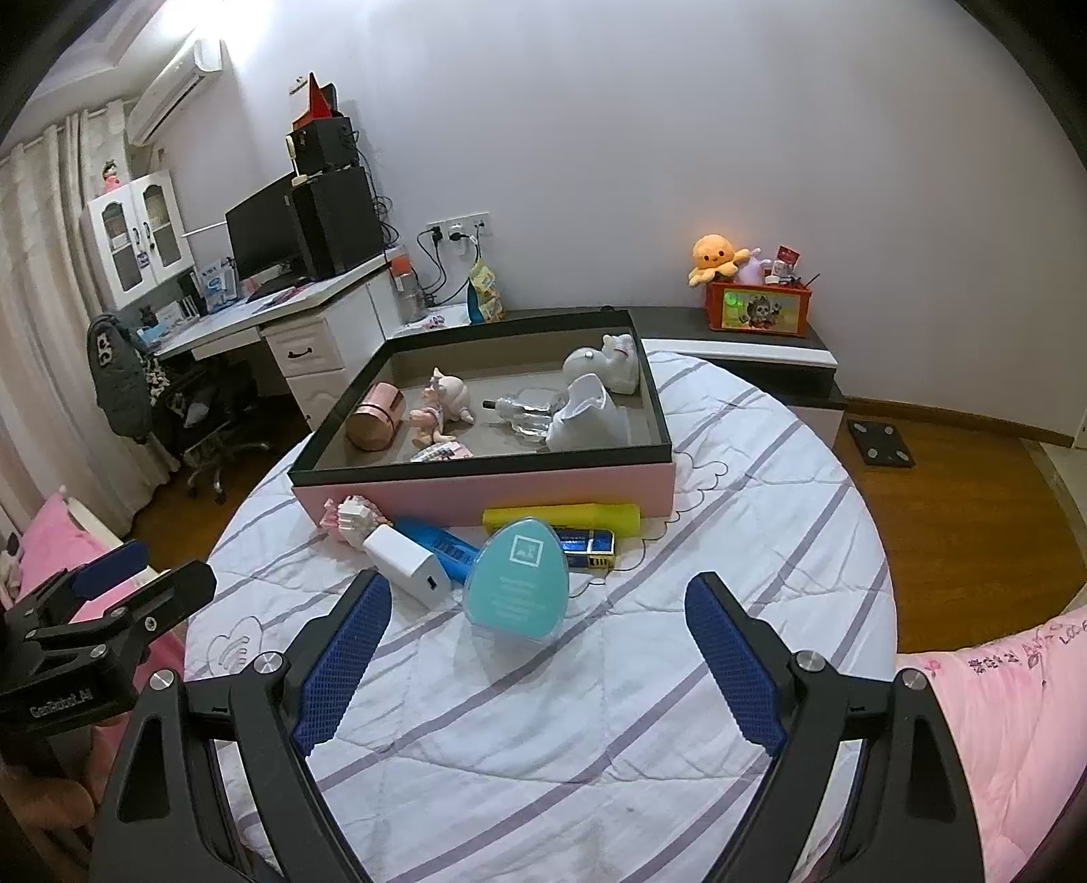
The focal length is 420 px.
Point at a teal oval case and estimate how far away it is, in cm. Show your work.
Pixel: (518, 581)
Endpoints: (475, 563), (568, 587)
Span in the image = sqrt((568 - 475)**2 + (587 - 563)**2) = 96 px
Real span ~ 5.0 cm
Depth = focal length * real span / span in the image = 420 * 5.0 / 96 = 21.9 cm
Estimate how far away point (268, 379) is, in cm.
194.7
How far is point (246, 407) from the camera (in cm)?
160.6
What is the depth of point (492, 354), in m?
0.448
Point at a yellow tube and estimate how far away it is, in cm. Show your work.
Pixel: (620, 519)
Endpoints: (483, 520), (640, 520)
Span in the image = 640 - 483 = 157 px
Real span ~ 10.1 cm
Depth = focal length * real span / span in the image = 420 * 10.1 / 157 = 27.0 cm
